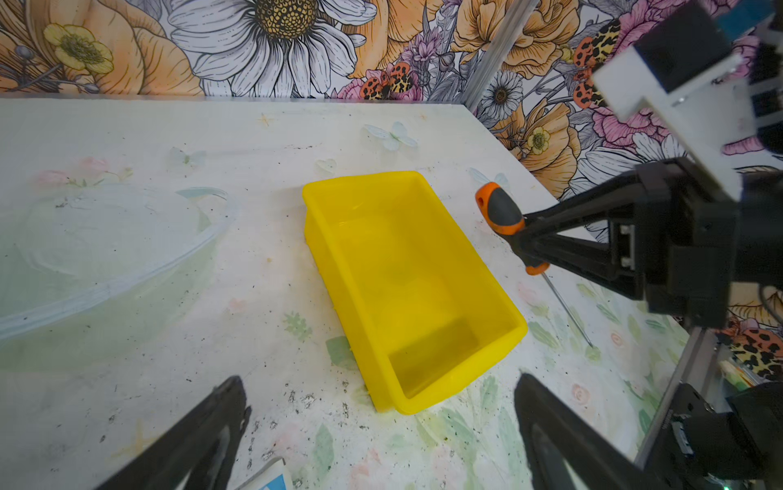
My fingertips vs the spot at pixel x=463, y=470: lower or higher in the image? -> higher
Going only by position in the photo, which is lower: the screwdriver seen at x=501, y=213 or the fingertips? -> the fingertips
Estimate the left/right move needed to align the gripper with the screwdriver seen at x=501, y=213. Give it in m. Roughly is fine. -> right 0.10 m
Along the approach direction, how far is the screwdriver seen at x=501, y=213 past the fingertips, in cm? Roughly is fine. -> 14 cm
